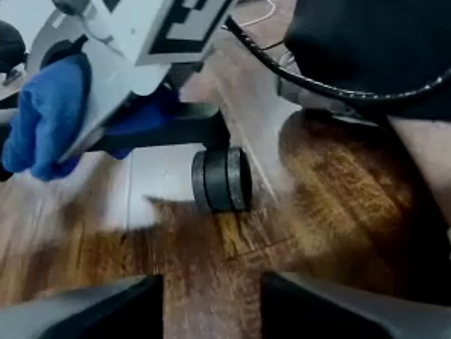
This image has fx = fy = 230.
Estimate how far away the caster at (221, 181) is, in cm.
20.4
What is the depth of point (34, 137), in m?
0.13
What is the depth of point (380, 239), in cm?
16.4
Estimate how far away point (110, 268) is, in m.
0.21
